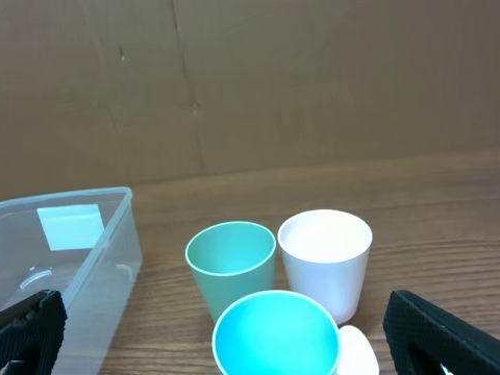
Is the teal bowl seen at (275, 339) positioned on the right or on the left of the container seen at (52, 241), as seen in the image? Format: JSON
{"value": "right"}
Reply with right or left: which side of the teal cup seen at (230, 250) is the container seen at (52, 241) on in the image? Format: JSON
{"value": "left"}
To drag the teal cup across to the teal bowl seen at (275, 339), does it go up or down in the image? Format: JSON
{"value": "down"}
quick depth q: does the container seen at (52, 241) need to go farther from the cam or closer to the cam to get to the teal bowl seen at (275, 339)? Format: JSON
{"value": "closer"}
